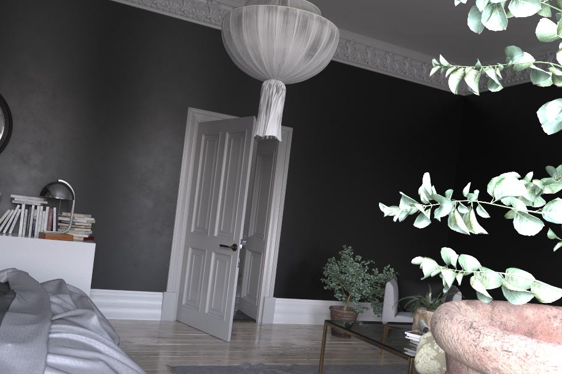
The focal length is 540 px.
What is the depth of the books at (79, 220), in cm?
573.0
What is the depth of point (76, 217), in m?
5.735
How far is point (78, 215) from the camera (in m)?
5.693
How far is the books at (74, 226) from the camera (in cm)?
572.7
